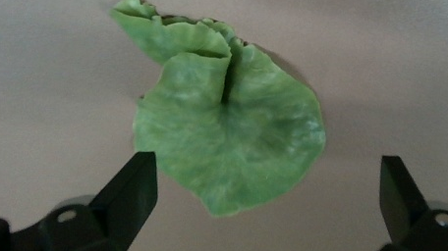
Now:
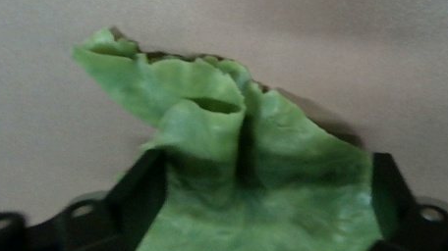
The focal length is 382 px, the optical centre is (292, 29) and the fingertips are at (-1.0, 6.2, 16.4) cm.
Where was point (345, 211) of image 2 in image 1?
[296, 131]
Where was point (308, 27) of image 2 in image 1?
[278, 2]
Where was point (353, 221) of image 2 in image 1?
[301, 139]
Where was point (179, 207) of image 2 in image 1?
[179, 124]
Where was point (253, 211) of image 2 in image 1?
[232, 129]
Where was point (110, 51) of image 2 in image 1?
[136, 13]
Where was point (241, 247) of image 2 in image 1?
[221, 153]
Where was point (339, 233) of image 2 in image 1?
[291, 146]
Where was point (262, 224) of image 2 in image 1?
[238, 138]
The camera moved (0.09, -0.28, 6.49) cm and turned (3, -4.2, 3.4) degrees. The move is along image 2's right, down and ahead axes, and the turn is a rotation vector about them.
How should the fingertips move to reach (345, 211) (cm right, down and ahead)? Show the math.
In image 1: (296, 131)
Lens distortion: small
Without the rotation = (296, 131) rotated by (-3, 4.2, -3.4) degrees = (331, 152)
Parallax in y = 152 - 211 = -59 px
Pixels from centre = 152 - 29 = 123 px
Depth = (focal length * move down - pixels from centre * move ahead) / parallax = (382 * (-0.28) - 123 * 6.49) / (-59) = (-106.96 - 798.27) / (-59) = -905.23 / (-59) = 15.3 cm
Right of the camera = (x - centre x) * depth / focal length = (345 - 292) * 15.3 / 382 = 2.1 cm
Down from the camera = (y - centre y) * depth / focal length = (211 - 29) * 15.3 / 382 = 7.3 cm
Offset = (right, down, depth) - fingertips = (2.1, 7.3, 15.3) - (-1.0, 6.2, 16.4) = (3.1, 1.1, -1.1) cm
Would the fingertips close on that exact spot? maybe
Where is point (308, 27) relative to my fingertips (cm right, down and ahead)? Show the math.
In image 1: (278, 2)
Lens distortion: small
Without the rotation = (278, 2) rotated by (-3, 4.2, -3.4) degrees = (305, 22)
Parallax in y = 22 - 27 = -5 px, too small to triangulate
Estimated depth ~ 14.9 cm
Right of the camera = (x - centre x) * depth / focal length = (308 - 292) * 14.9 / 382 = 0.6 cm
Down from the camera = (y - centre y) * depth / focal length = (27 - 29) * 14.9 / 382 = -0.1 cm
Offset = (right, down, depth) - fingertips = (0.6, -0.1, 14.9) - (-1.0, 6.2, 16.4) = (1.6, -6.3, -1.5) cm
Would the fingertips close on that exact spot? no
